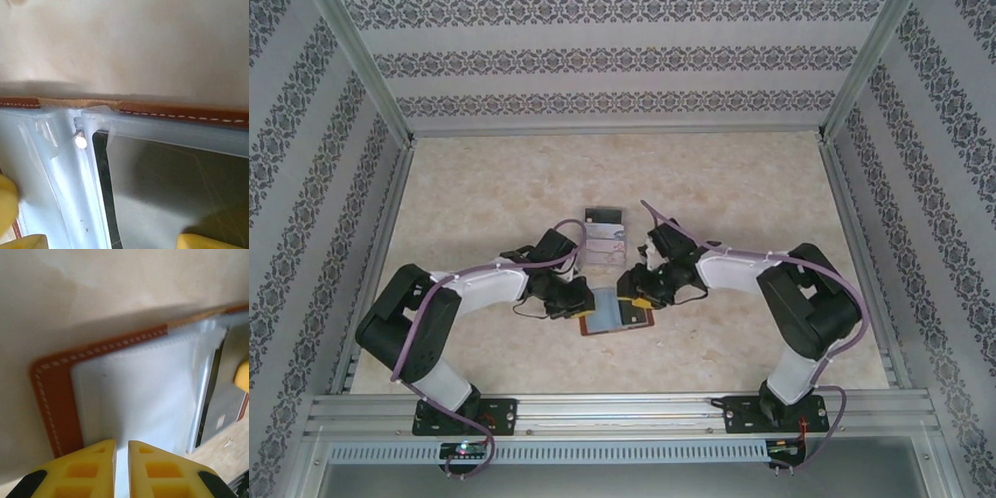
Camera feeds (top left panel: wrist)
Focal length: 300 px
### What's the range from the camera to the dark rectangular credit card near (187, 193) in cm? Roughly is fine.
~9cm

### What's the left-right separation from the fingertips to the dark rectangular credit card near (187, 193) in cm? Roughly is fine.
Right by 2cm

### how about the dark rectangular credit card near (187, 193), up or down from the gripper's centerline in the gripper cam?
Up

